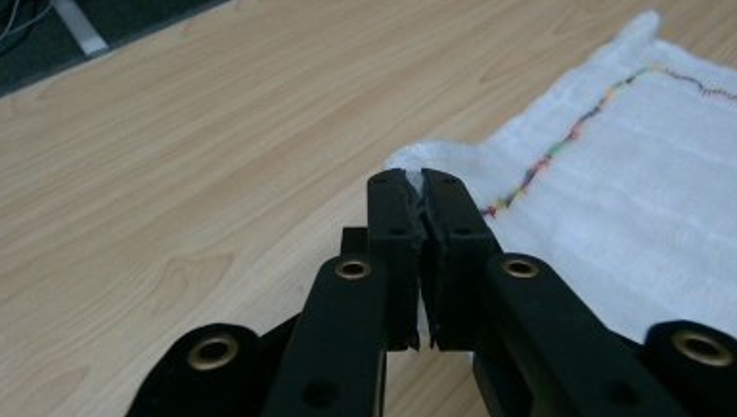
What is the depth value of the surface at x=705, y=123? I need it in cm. Approximately 21.7 centimetres.
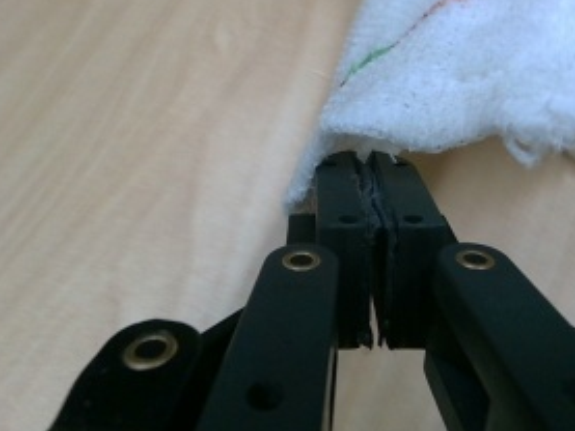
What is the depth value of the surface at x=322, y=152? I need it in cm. Approximately 12.2 centimetres.
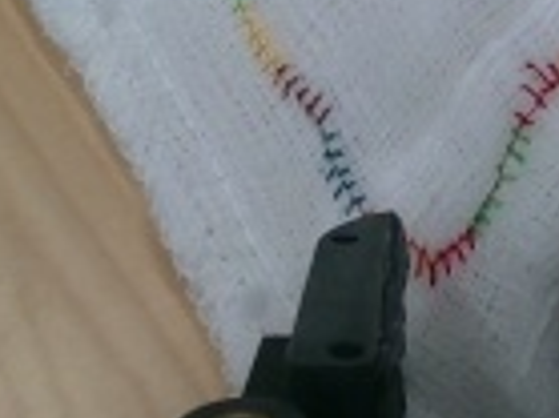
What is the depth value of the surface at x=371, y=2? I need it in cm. Approximately 11.5 centimetres.
